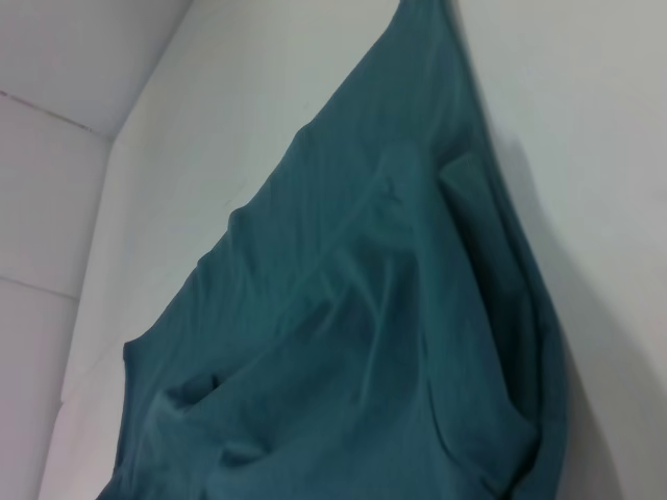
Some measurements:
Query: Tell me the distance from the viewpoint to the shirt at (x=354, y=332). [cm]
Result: Around 36.2 cm.
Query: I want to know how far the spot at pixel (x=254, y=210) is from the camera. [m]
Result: Around 0.551 m.
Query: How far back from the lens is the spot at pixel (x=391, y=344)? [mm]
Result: Around 327 mm.
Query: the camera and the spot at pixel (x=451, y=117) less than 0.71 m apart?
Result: Yep.
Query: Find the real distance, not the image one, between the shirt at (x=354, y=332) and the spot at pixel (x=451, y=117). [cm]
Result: Around 13.4 cm.
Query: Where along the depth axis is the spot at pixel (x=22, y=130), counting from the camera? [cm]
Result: Around 125.1 cm.
